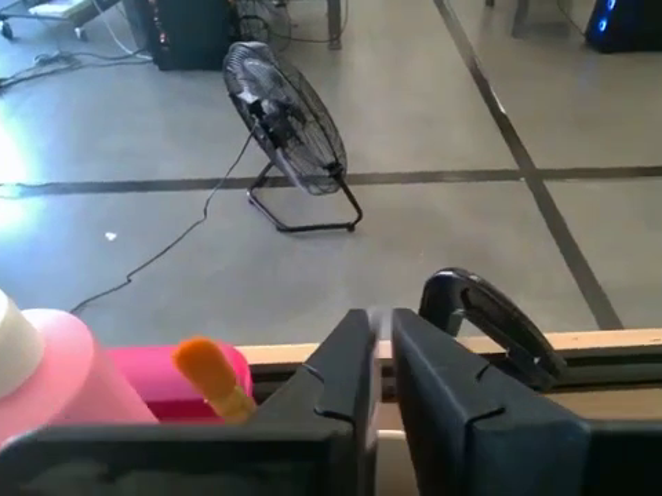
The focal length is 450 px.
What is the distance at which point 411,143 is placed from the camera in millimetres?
1999

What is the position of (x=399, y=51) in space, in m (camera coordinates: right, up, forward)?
(0.416, 1.196, 2.703)

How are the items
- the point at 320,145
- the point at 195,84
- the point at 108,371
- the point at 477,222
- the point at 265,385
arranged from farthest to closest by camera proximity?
the point at 195,84
the point at 477,222
the point at 320,145
the point at 265,385
the point at 108,371

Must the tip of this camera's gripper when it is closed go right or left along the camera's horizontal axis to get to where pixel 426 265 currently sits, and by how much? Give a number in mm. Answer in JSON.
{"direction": "right", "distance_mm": 306}

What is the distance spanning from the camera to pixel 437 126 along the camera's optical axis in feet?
6.93

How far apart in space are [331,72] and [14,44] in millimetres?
1942

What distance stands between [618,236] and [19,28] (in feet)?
11.75

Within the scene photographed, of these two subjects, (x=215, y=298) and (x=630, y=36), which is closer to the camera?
(x=215, y=298)

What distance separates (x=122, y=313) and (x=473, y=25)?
9.369 ft

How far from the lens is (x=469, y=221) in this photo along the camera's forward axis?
1640 millimetres

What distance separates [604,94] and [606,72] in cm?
28.5

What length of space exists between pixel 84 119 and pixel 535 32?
2.77 metres

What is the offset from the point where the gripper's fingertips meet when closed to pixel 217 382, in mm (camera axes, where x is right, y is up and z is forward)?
(-43, -16, 8)

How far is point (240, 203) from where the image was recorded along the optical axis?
171.6 centimetres

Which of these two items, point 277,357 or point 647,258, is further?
point 647,258

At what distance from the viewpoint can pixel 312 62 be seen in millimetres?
2592

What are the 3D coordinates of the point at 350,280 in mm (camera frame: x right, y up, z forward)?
(65, -104, 1443)

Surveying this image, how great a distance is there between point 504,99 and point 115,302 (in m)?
2.03

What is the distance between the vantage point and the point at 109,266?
1498 millimetres

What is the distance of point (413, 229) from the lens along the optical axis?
1.61m

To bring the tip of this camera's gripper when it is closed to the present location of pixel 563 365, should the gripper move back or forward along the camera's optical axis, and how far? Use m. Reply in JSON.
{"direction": "forward", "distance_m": 0.147}

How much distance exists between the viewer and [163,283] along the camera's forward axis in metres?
1.45

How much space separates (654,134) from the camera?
6.712 ft

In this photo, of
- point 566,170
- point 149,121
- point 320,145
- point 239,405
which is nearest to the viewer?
point 239,405

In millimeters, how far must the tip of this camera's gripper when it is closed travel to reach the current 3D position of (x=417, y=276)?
1368

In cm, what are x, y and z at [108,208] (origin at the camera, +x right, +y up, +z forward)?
(-83.9, 14.9, 170.5)

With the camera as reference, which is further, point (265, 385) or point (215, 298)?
point (215, 298)
